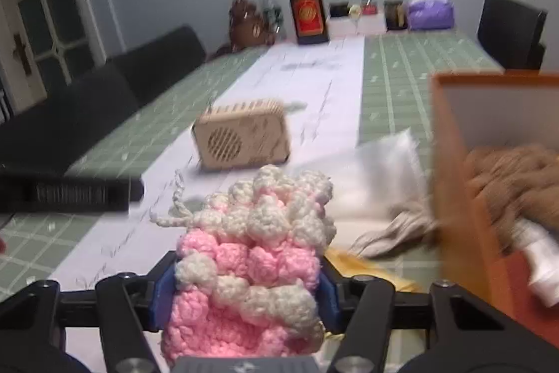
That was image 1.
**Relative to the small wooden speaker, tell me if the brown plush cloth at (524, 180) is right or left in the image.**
Right.

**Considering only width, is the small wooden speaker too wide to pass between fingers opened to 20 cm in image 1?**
No.

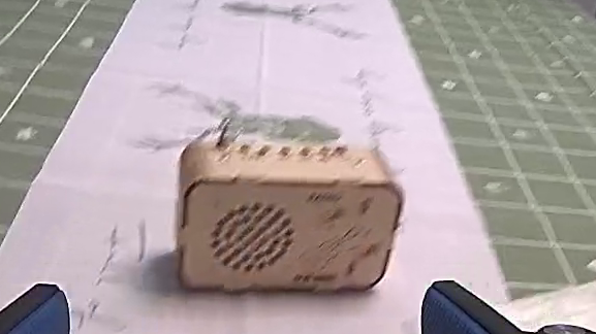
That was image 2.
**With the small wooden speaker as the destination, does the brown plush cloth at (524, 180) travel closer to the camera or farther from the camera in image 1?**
Farther.

